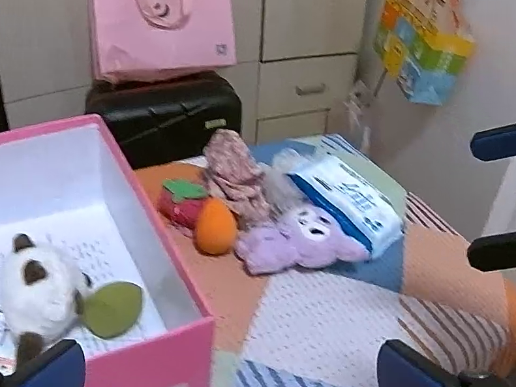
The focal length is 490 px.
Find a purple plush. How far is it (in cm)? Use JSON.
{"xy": [297, 240], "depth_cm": 44.8}
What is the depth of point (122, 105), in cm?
103.8
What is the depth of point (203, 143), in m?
1.115
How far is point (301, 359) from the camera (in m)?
0.383
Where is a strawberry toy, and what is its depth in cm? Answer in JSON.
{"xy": [179, 201], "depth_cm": 49.0}
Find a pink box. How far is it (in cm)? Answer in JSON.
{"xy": [149, 352], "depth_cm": 26.2}
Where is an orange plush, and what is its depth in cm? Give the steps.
Location: (217, 225)
Edges: (210, 255), (223, 202)
Size in pixels = √((223 − 210)² + (255 − 202)²) = 55 px
Real size ≈ 5.3 cm
Distance = focal length × real size / size in pixels = 490 × 5.3 / 55 = 47.2 cm
